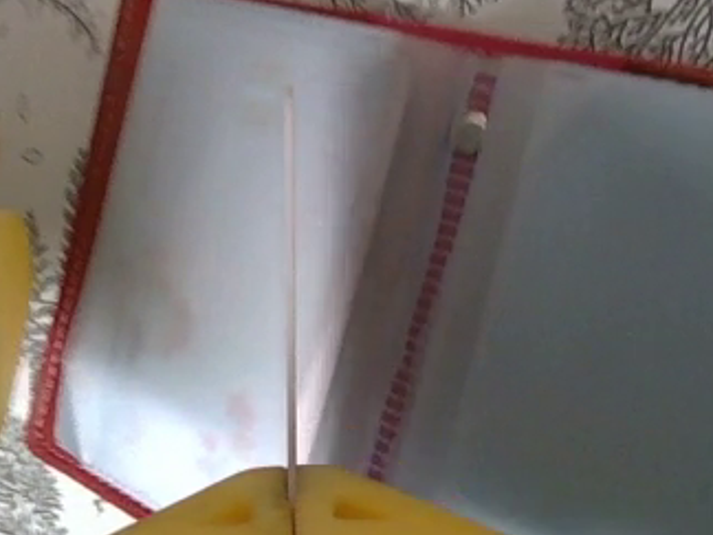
[request] Is the camera more than 2 in away from the surface at (463,315)?
[reply] yes
[request] Depth of the card holder at pixel (628,315) from the viewer in inches?
[reply] 5.0 in
[request] Please report the distance between the lens and the surface at (234,373). In inches, please.
[reply] 6.3 in
[request] Depth to the surface at (229,14), please. In inches, please.
[reply] 6.3 in
[request] What's the range from the camera to the surface at (326,47) in inches?
[reply] 5.9 in
[request] Give me the depth of the surface at (179,115). In inches, please.
[reply] 6.5 in
[request] depth from camera for the surface at (511,186)
In inches, please.
[reply] 5.3 in
